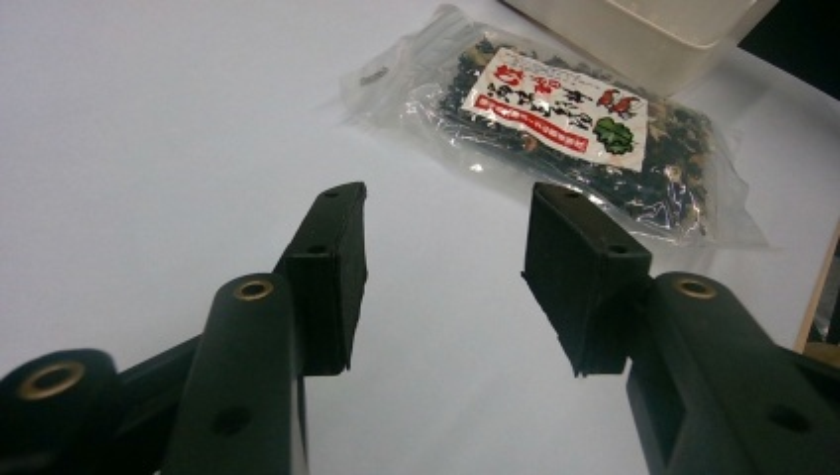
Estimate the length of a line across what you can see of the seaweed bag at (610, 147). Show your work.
True size ≈ 28.3 cm
Edges: (375, 58), (743, 198)
Size in pixels = √((743 - 375)² + (198 - 58)²) = 394 px
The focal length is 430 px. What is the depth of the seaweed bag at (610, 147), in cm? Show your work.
Depth = focal length × true size / size in pixels = 430 × 28.3 / 394 = 30.9 cm
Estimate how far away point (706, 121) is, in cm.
34.6
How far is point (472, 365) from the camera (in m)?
0.195
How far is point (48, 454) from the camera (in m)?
0.048
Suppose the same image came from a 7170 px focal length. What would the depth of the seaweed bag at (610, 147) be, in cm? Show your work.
Depth = focal length × true size / size in pixels = 7170 × 28.3 / 394 = 515.0 cm
